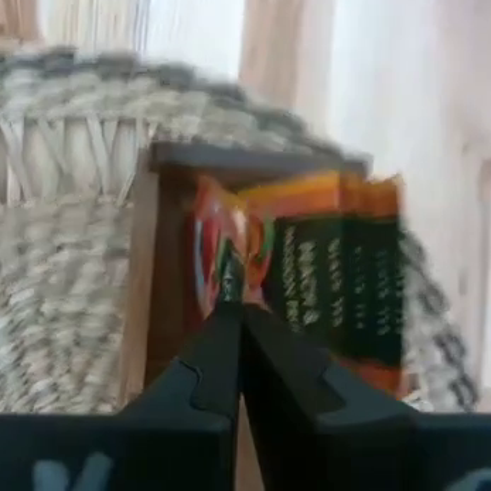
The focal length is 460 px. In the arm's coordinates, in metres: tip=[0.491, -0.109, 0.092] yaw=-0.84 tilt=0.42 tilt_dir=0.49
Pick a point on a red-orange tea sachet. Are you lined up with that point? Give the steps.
Red-orange tea sachet: at (313, 270)
Going straight down, the gripper lands at: (195, 293)
Gap right in the picture ≈ 0.028 m
Gap up in the picture ≈ 0.011 m
Picture right, in the arm's axes = (cos(yaw), sin(yaw)) = (cos(-0.84), sin(-0.84)) = (0.667, -0.745)
Picture up, in the arm's axes = (-sin(yaw), cos(yaw)) = (0.745, 0.667)
Move = gap right * picture right + gap up * picture up = 0.028 * (0.667, -0.745) + 0.011 * (0.745, 0.667) = (0.027, -0.014) m
Goal = tip + move = (0.491, -0.109) + (0.027, -0.014) = (0.518, -0.123) m
Length of the move = sqrt(0.027^2 + (-0.014)^2) = 0.030 m
Lined up (within 0.02 m)? 0.030 >= 0.02, so no
